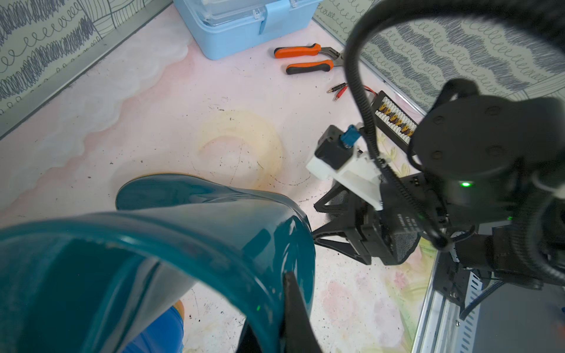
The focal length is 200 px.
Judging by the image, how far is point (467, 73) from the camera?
1.460ft

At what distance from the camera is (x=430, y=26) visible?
1.371ft

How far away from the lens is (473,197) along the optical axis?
0.137m

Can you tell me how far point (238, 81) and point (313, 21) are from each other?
0.240 m

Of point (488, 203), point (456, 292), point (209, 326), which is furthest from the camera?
point (456, 292)

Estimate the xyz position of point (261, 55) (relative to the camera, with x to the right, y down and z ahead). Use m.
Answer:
(-0.035, -0.220, 0.399)

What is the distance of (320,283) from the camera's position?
33.6cm

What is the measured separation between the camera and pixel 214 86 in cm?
35.8

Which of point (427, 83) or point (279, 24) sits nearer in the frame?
point (279, 24)

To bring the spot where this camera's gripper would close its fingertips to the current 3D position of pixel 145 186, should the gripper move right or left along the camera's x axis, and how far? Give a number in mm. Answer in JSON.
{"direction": "left", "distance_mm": 193}

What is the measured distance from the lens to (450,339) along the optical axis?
1.240ft

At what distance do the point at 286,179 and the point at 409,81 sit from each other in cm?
44.3

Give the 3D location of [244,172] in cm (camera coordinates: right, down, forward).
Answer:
(-5.9, 0.1, 34.1)

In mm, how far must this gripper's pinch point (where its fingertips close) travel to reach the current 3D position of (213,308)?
253

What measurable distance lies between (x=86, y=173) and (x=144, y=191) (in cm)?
8.2

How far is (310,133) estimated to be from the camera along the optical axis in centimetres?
39.3

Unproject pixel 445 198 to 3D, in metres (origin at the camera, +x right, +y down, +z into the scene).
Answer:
(0.133, 0.020, 0.157)

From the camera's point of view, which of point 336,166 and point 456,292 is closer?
point 336,166

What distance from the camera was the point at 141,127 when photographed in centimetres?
31.1

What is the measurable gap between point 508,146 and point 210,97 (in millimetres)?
365

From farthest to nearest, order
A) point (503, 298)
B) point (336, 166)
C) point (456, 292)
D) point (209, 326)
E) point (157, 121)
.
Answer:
point (503, 298), point (456, 292), point (157, 121), point (209, 326), point (336, 166)

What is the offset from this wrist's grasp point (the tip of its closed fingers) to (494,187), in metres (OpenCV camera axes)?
(0.139, -0.041, 0.032)

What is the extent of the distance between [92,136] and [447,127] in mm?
419

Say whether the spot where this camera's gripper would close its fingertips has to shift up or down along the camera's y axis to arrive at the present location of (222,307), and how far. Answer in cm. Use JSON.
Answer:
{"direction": "down", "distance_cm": 13.6}

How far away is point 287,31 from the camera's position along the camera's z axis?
1.366ft

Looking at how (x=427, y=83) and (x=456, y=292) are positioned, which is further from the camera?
(x=427, y=83)

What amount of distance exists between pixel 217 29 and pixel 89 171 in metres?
0.274
